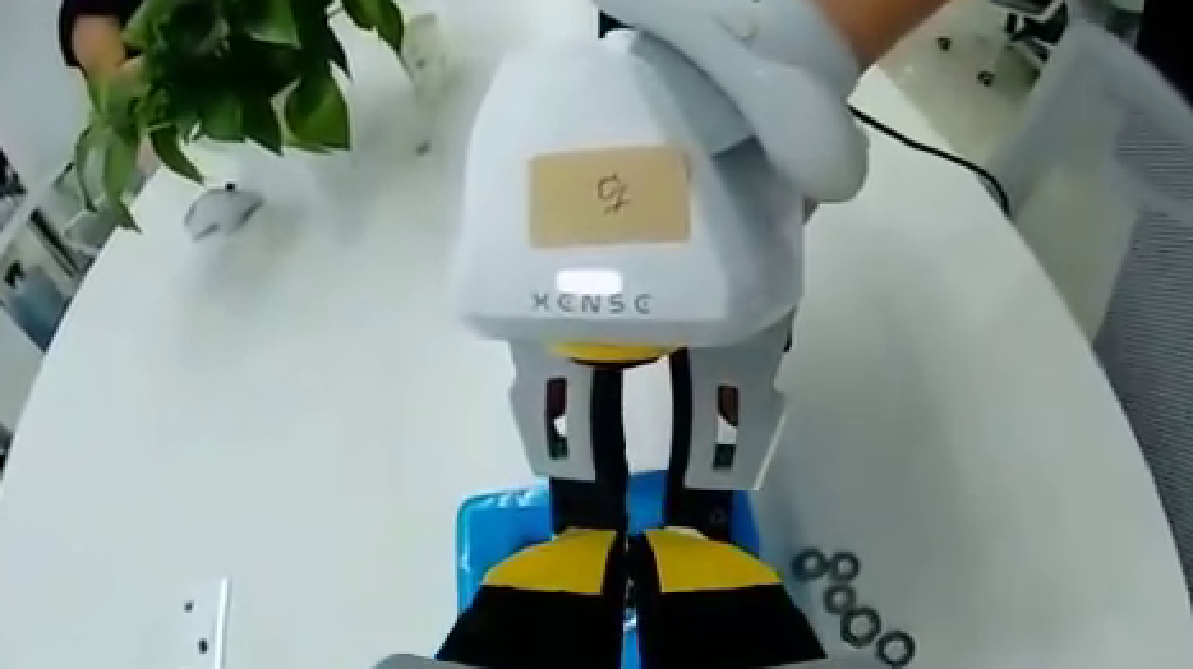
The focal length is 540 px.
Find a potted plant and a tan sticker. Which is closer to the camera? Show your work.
Potted plant: at (238, 49), depth: about 32.1 cm
Tan sticker: at (624, 195), depth: about 8.3 cm
Depths: 8.3 < 32.1
Closer to the camera: tan sticker
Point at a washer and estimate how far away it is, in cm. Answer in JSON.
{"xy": [862, 624], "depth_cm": 19.4}
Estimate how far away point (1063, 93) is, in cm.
28.2
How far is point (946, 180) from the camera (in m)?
0.370
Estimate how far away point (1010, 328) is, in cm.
27.7
